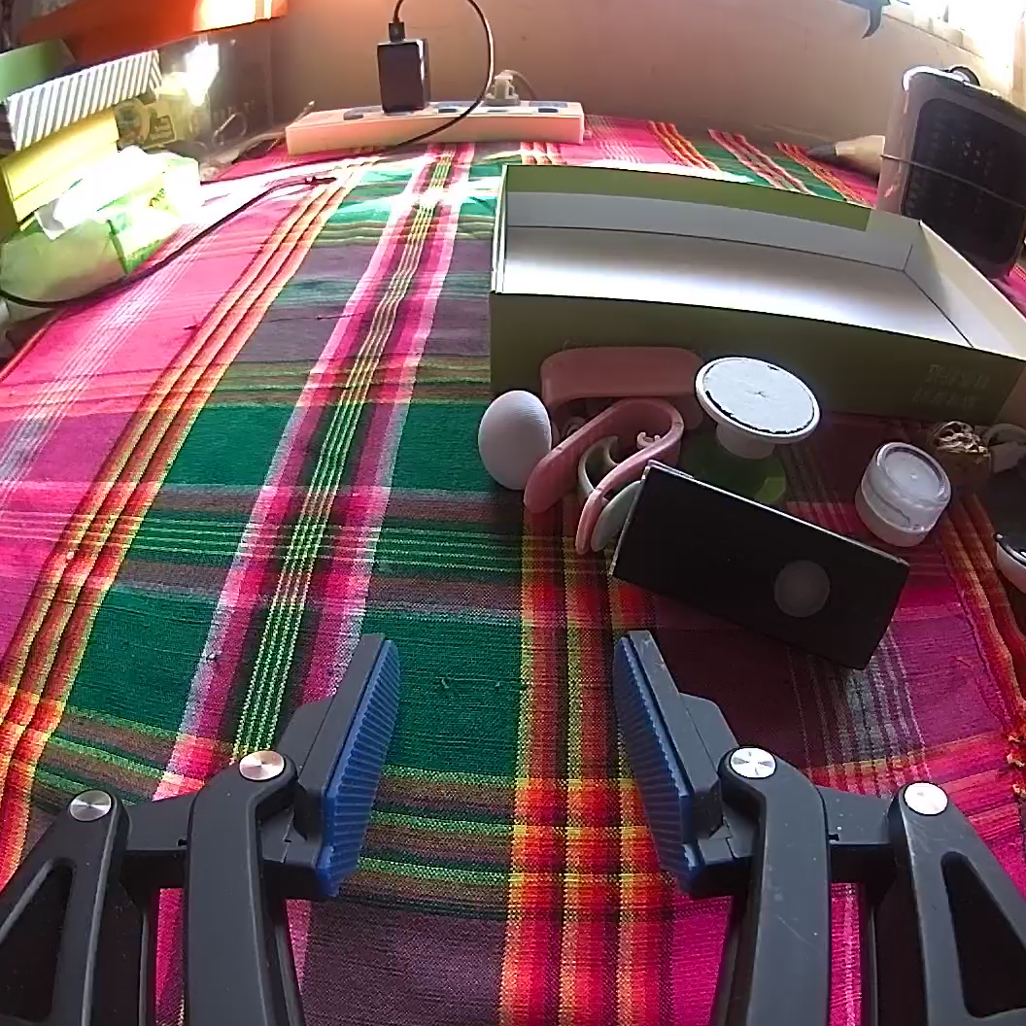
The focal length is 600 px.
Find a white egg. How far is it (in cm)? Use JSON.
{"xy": [513, 432], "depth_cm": 15.0}
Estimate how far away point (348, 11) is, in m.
0.483
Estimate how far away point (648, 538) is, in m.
0.128
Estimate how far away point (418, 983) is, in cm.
8.1
